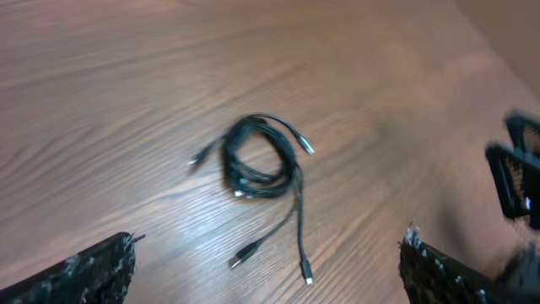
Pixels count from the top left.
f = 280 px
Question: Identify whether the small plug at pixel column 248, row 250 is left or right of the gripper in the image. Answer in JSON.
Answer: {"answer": "left"}

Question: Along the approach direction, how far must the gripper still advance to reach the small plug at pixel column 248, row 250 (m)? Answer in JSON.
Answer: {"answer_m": 0.192}

